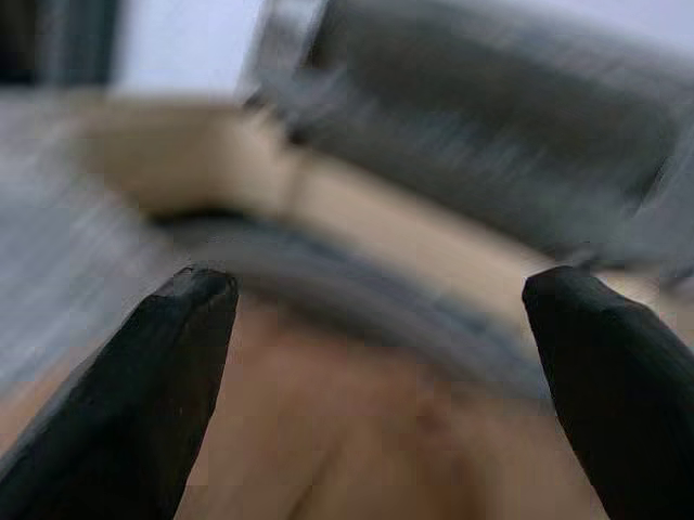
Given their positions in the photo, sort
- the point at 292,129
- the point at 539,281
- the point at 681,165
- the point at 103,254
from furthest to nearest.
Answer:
1. the point at 292,129
2. the point at 681,165
3. the point at 103,254
4. the point at 539,281

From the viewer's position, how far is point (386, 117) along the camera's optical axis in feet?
1.410

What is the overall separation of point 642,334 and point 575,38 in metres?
0.372

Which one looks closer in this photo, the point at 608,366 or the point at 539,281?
the point at 608,366

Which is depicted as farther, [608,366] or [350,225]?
[350,225]

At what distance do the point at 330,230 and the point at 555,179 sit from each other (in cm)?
22.9

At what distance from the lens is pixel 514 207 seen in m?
0.398

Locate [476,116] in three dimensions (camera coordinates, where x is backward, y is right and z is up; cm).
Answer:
(-40.4, 12.2, 12.6)

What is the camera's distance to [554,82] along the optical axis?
370 millimetres

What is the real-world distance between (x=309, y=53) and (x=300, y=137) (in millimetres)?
82

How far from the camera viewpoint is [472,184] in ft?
1.346

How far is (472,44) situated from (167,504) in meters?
0.418

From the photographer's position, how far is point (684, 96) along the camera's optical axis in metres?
0.330

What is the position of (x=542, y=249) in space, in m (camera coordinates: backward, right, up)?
(-0.395, 0.179, 0.003)

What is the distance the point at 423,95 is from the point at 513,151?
10.0 cm

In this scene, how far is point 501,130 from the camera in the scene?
396 millimetres

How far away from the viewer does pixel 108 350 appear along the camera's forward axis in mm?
64

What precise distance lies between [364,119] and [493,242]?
0.174 metres

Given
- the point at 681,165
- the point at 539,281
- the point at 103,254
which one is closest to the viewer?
the point at 539,281

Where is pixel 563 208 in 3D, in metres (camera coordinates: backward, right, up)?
(-0.381, 0.191, 0.039)

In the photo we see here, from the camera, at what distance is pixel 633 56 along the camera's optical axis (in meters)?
0.340

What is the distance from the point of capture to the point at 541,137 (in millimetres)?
383

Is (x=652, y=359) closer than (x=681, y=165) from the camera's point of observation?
Yes
